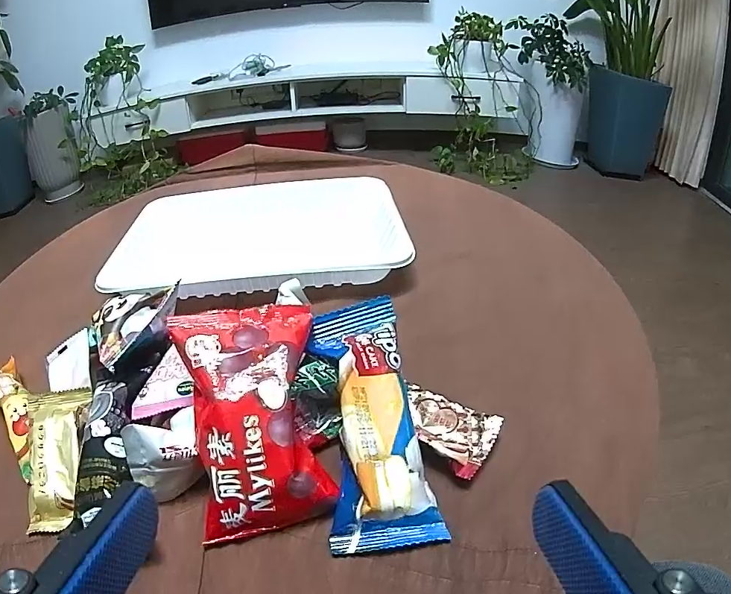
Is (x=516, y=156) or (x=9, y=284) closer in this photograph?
(x=9, y=284)

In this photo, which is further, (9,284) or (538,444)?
(9,284)

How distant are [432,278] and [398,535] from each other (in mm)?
243

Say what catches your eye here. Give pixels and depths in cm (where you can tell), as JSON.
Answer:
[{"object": "blue-and-orange cake bar", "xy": [380, 441]}, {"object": "empty white tray", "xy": [261, 236], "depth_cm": 45.9}]

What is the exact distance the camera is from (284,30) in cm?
193.3

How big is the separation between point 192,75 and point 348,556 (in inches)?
91.99

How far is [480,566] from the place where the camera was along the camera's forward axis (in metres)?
0.198

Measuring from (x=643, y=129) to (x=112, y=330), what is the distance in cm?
238.6

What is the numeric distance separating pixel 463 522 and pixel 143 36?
7.998 ft

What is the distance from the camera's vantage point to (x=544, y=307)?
36.7 cm

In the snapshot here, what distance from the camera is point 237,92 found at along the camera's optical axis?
202.8 centimetres

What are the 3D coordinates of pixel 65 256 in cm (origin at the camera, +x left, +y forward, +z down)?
(34.4, 45.2, -5.8)

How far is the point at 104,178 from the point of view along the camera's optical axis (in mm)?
2060

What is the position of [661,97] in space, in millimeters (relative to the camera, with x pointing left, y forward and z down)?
(-1441, 1753, -1020)

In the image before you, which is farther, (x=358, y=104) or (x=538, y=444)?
(x=358, y=104)

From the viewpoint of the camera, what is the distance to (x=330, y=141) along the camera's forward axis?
216.3 centimetres

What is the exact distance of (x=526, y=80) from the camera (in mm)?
1895

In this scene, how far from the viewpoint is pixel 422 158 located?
1965mm
